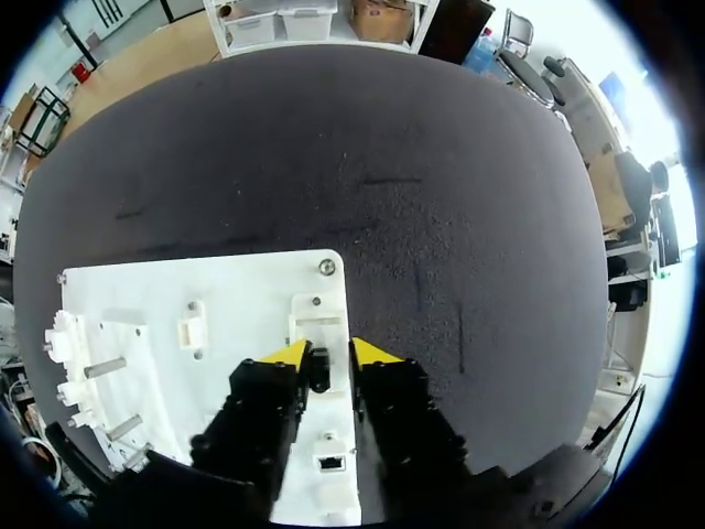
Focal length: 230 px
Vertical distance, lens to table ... 14.1 centimetres
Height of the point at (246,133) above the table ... 0.0 centimetres
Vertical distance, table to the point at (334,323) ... 2.8 centimetres
